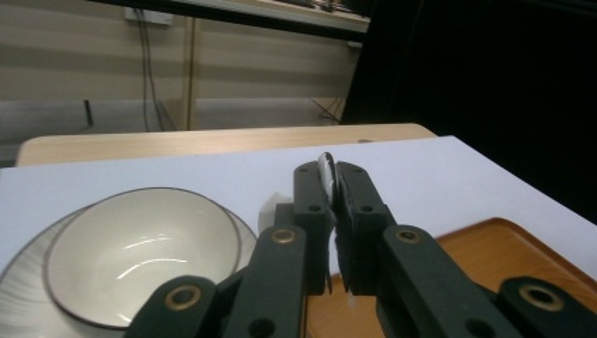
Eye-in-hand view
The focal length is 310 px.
the bowl at column 141, row 257 depth estimate	24cm
nearer item, the point at column 268, row 245 vs the point at column 245, row 41	the point at column 268, row 245
depth to the point at column 121, row 220	23cm
viewer distance to the point at column 352, row 221	8cm
